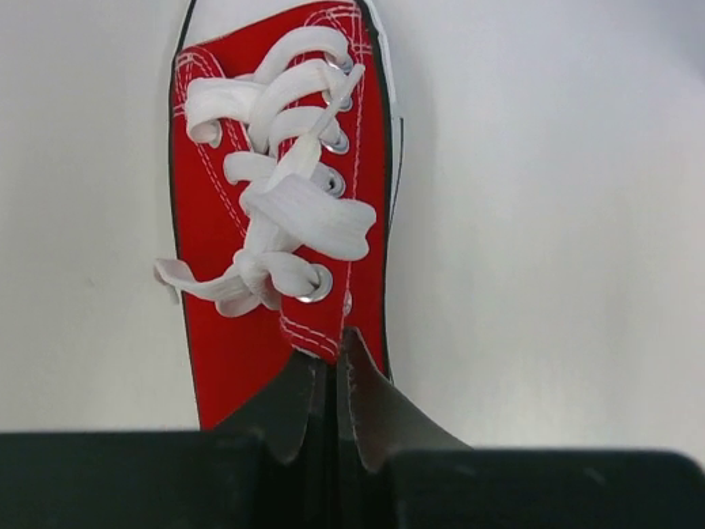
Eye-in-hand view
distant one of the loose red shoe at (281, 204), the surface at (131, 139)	the surface at (131, 139)
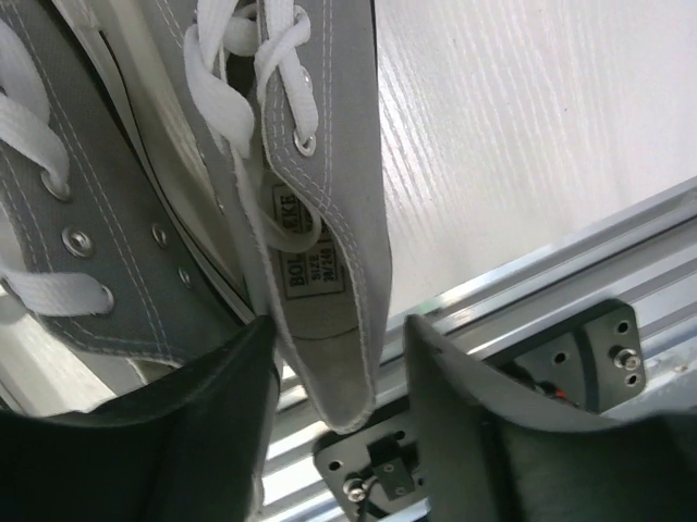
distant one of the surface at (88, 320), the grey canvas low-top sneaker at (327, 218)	the grey canvas low-top sneaker at (327, 218)
